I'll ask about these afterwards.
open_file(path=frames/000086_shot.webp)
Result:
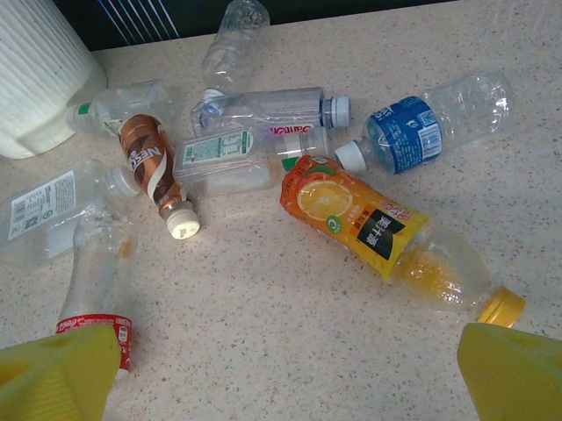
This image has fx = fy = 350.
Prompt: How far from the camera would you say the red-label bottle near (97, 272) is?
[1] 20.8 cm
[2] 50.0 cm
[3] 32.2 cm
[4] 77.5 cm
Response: [3]

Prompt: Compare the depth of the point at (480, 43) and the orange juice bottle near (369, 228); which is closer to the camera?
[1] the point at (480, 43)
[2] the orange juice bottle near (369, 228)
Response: [2]

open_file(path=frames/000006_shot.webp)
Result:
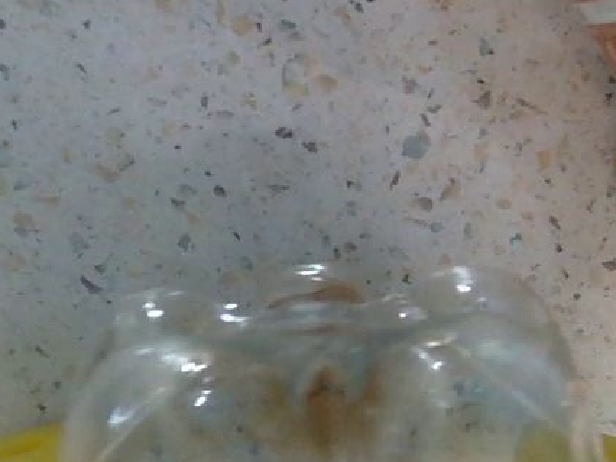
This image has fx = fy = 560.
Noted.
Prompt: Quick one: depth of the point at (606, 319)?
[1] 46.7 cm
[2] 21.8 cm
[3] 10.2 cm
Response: [3]

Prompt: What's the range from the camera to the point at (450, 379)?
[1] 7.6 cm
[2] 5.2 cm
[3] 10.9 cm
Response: [1]

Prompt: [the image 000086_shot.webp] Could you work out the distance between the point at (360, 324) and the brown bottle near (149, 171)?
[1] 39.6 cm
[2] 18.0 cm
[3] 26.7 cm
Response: [3]

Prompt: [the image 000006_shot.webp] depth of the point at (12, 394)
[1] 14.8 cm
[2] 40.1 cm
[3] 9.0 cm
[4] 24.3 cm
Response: [3]

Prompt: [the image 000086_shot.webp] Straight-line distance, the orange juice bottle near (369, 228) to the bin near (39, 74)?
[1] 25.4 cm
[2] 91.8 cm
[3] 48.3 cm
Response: [3]

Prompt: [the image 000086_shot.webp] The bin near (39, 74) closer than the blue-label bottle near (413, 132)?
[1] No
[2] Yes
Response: [1]

